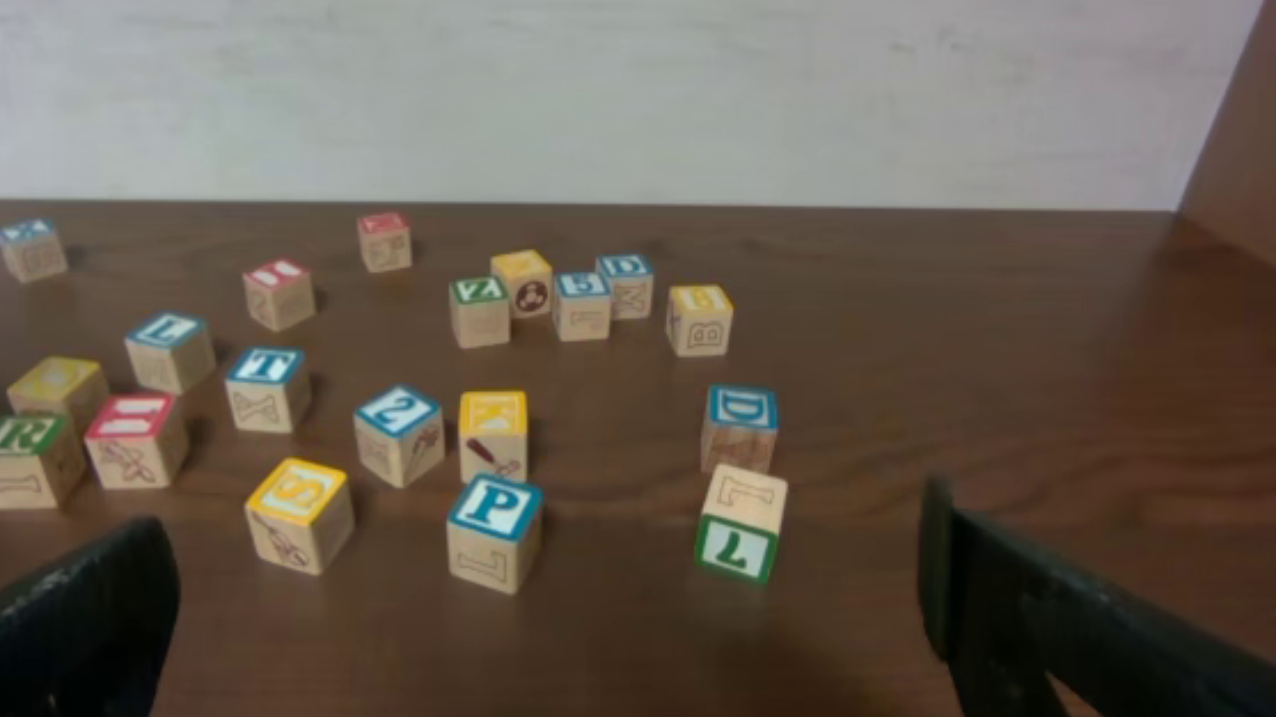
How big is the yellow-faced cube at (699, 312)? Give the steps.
True size ≈ 4.0 cm
Opposite edges: (699, 287), (699, 356)
Apparent size = 356 - 287 = 69 px
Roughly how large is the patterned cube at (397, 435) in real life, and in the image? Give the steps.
True size ≈ 4.3 cm
Opposite edges: (363, 460), (438, 408)
Apparent size = sqrt((438 - 363)^2 + (460 - 408)^2) = 91 px
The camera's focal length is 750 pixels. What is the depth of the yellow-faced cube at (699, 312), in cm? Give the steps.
Distance from the camera = focal length * true size / apparent size = 750 * 4.0 / 69 = 43.5 cm
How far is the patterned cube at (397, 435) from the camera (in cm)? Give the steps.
Distance from the camera = focal length * true size / apparent size = 750 * 4.3 / 91 = 35.4 cm
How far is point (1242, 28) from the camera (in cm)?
57.3
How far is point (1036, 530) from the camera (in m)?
0.331
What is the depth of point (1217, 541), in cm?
32.8
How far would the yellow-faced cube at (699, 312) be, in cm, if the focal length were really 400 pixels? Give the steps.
Distance from the camera = focal length * true size / apparent size = 400 * 4.0 / 69 = 23.2 cm
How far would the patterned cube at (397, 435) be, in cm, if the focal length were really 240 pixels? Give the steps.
Distance from the camera = focal length * true size / apparent size = 240 * 4.3 / 91 = 11.3 cm
